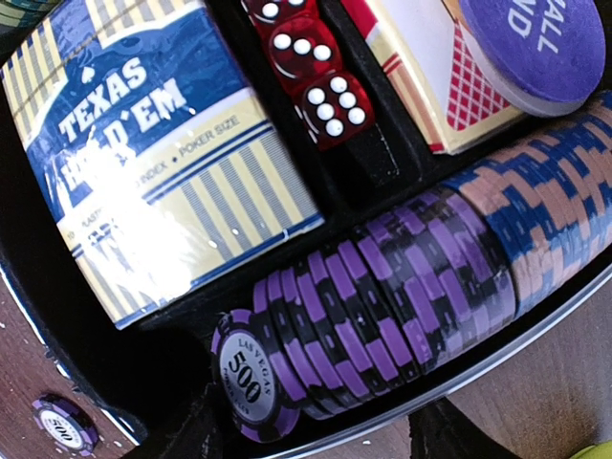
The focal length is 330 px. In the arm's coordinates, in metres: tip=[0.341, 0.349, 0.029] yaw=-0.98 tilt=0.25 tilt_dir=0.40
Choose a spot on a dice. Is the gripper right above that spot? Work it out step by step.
Dice: pixel (337, 110)
Where the gripper would land: (316, 400)
Offset right in the picture: about 0.005 m
Offset up in the picture: about 0.083 m
Picture right, in the arm's axes = (cos(yaw), sin(yaw)) = (cos(-0.98), sin(-0.98)) = (0.557, -0.830)
Picture up, in the arm's axes = (-sin(yaw), cos(yaw)) = (0.830, 0.557)
Move = offset right * picture right + offset up * picture up = 0.005 * (0.557, -0.830) + 0.083 * (0.830, 0.557) = (0.072, 0.042) m
Target = tip + move = (0.341, 0.349) + (0.072, 0.042) = (0.413, 0.391) m
Distance to move = sqrt(0.072^2 + 0.042^2) = 0.083 m
Lined up (within 0.02 m)? 0.083 >= 0.02, so no
